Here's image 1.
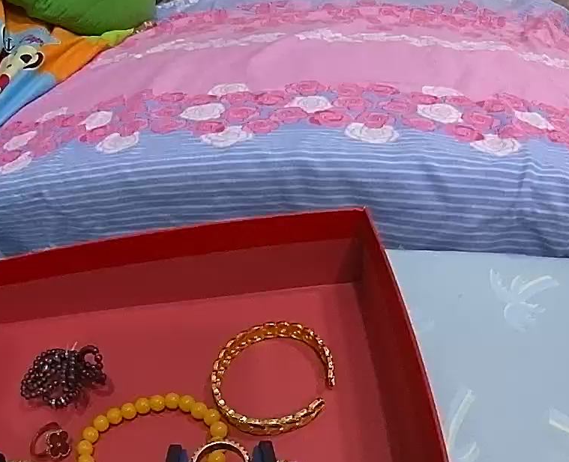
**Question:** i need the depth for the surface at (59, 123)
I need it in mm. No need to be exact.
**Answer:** 429 millimetres

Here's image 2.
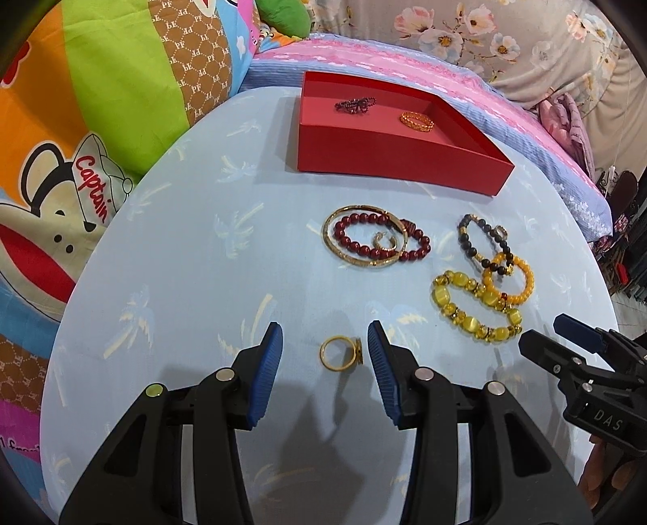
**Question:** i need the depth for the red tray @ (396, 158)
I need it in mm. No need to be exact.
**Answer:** 207 millimetres

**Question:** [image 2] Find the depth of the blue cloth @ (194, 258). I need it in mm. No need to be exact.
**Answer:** 157 millimetres

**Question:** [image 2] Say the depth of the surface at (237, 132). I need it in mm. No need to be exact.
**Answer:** 259 millimetres

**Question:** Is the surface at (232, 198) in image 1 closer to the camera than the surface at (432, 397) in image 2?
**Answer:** no

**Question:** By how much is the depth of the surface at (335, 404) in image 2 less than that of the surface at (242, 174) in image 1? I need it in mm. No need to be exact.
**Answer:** 197 millimetres

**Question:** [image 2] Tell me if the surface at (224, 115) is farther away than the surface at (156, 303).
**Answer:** yes

